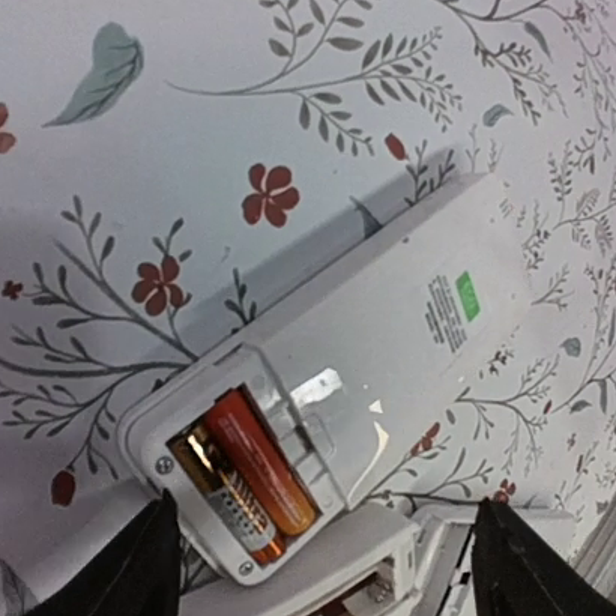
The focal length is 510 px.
Q: To line the hand up with the orange battery at [232, 421], how far left or right, and how far up or down, in millimetres? No need to be exact. Just the number. Positive means left and down.
A: [+20, -13]
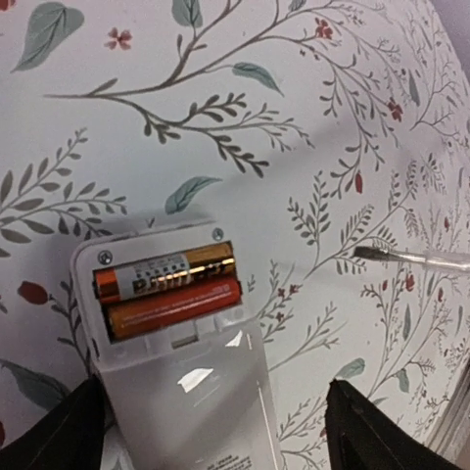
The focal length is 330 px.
Q: To line the hand up with the orange battery at [135, 317], how far left or right, and how far up or down, in millimetres? No need to be exact. Just the number. Count left and down as positive.
A: [+23, -27]
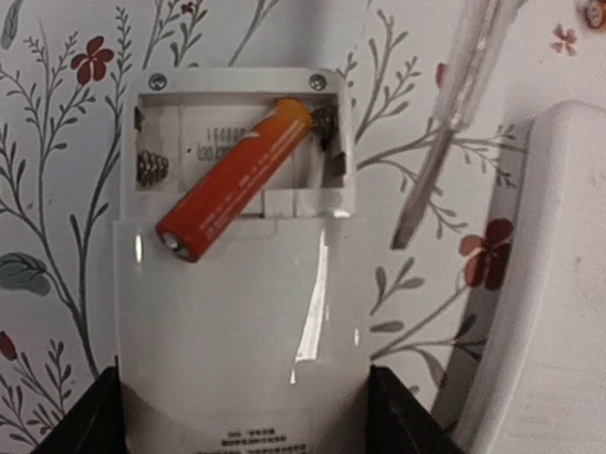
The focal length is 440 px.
Q: To line the hand up with the white casing at [242, 348], how far left or right, and how far up or down, in millimetres? No need to be exact. Just the number. Count left and down as positive.
A: [+1, -18]
